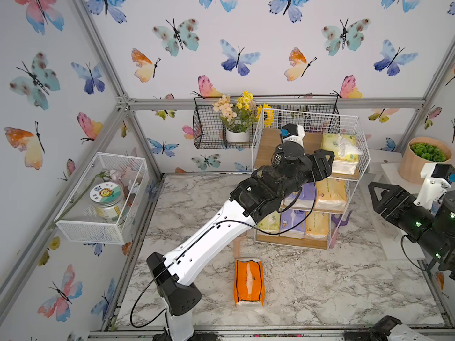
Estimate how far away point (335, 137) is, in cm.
68.5
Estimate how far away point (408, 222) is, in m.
0.450
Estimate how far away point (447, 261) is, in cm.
40.0
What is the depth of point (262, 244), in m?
0.981
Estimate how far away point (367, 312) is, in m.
0.820
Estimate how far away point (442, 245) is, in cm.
39.5
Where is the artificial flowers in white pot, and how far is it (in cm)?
(238, 123), 94.6 cm
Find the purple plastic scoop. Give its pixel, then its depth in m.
(336, 221), 1.058 m
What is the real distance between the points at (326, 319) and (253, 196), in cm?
58.3
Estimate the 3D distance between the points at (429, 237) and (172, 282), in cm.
45.4
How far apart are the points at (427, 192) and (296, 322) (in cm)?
58.1
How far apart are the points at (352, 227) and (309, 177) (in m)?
0.578
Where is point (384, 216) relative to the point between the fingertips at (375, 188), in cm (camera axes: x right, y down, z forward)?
-2.6, 5.7, -9.0
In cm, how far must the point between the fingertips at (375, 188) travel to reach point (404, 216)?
11.1
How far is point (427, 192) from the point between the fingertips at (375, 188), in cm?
11.1
